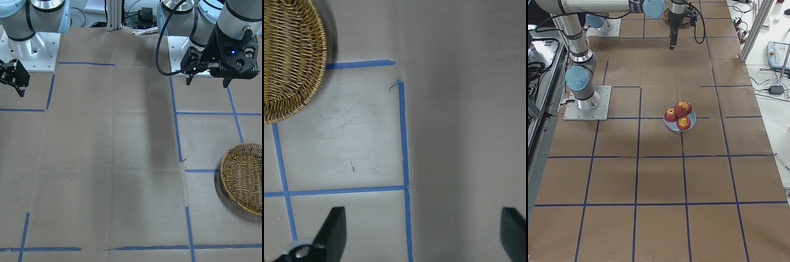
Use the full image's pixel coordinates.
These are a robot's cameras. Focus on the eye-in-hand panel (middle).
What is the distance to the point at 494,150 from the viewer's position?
471 millimetres

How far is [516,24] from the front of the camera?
421mm

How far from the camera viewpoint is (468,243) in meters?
0.518

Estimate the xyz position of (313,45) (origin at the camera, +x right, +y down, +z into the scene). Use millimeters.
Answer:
(-135, -141, 420)

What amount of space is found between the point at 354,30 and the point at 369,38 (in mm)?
27

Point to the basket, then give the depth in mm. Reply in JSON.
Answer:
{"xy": [275, 71], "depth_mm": 437}

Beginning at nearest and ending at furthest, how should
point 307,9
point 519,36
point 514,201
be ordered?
point 307,9 < point 519,36 < point 514,201

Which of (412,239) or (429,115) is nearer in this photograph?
(429,115)

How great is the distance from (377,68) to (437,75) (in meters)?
0.104

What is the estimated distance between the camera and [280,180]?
1.612 ft

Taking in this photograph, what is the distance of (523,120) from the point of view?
1.502ft

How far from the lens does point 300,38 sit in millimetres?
424

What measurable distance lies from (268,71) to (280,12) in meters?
0.100

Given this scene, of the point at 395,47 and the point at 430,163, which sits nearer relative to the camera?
the point at 395,47

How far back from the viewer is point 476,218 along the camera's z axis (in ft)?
1.655

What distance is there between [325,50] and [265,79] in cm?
12.8

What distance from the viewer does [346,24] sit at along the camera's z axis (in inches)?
16.68

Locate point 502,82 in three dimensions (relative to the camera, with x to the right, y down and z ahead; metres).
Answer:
(0.189, -0.086, 0.442)
